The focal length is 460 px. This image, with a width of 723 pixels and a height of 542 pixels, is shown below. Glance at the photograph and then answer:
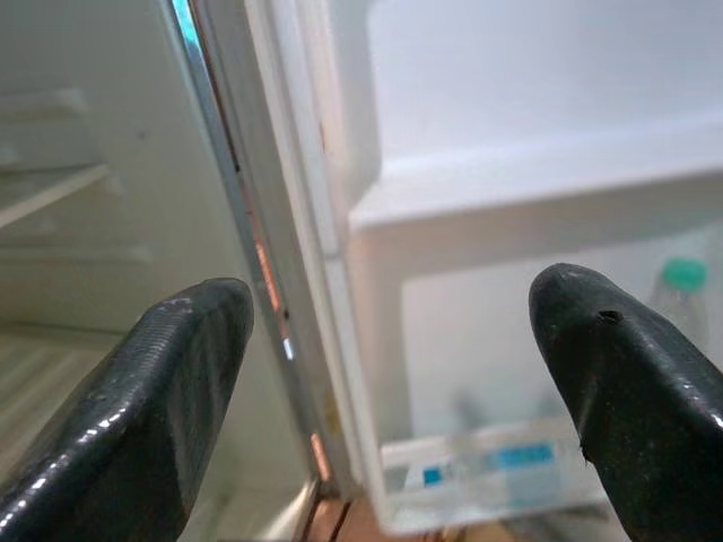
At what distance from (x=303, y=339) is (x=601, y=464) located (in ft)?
1.170

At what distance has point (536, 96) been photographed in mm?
312

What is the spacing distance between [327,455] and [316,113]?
0.403 meters

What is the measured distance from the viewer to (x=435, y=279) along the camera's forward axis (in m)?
0.389

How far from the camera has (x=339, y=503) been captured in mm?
556

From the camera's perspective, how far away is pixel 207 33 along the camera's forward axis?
290mm

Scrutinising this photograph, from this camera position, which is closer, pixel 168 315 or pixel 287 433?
pixel 168 315

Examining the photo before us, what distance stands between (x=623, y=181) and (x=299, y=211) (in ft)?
0.642

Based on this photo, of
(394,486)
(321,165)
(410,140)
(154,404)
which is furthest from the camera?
(394,486)

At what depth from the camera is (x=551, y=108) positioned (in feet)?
1.032

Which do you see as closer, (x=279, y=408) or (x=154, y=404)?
(x=154, y=404)

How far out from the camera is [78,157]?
0.363m

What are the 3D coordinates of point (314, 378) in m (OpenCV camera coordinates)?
(-0.048, 0.105, 0.442)

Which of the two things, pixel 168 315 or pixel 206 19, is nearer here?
pixel 168 315

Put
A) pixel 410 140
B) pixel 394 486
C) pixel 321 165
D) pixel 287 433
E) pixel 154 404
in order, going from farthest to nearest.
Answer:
1. pixel 287 433
2. pixel 394 486
3. pixel 410 140
4. pixel 321 165
5. pixel 154 404

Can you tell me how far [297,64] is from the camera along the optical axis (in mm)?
226

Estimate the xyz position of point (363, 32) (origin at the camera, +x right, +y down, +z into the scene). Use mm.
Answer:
(-1, -149, 288)

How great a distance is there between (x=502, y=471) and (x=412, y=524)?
3.86 inches

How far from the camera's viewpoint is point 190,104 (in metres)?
0.316

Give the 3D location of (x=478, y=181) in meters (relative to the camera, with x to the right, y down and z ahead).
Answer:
(0.073, -0.057, 0.296)

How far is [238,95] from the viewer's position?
1.021ft

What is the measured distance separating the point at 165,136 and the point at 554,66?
0.277m

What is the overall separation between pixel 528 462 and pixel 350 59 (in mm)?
355
